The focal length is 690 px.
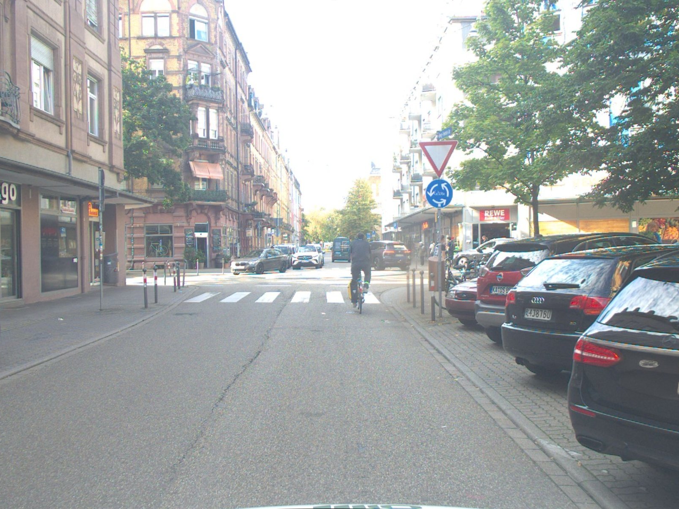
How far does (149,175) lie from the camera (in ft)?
143

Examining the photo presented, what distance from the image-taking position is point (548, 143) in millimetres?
19721

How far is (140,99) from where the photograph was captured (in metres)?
41.3

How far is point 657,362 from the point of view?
389 centimetres

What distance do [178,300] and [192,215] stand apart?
29462 millimetres

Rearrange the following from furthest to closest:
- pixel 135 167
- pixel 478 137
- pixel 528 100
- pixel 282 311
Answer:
pixel 135 167 → pixel 478 137 → pixel 528 100 → pixel 282 311

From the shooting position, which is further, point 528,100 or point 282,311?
point 528,100

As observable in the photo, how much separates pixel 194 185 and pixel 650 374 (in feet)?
152

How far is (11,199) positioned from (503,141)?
12.4 m

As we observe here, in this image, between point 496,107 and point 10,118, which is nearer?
point 10,118

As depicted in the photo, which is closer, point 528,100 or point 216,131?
point 528,100

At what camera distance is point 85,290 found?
2157 cm

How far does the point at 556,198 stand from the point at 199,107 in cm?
2482

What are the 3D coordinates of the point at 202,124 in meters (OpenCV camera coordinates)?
(-9.62, -8.66, 47.93)

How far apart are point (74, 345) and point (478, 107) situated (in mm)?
13610

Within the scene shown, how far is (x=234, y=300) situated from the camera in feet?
64.0

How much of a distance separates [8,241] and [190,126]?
31772 millimetres

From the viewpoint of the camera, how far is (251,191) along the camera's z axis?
236ft

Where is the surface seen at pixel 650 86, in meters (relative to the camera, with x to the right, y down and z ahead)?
(6.83, -3.51, 15.10)

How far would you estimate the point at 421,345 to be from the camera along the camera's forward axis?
1092 cm

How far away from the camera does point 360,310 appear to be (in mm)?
16657

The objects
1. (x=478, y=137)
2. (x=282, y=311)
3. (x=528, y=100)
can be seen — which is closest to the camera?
(x=282, y=311)

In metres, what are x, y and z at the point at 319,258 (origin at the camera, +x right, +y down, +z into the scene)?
(-1.41, 0.27, 48.52)
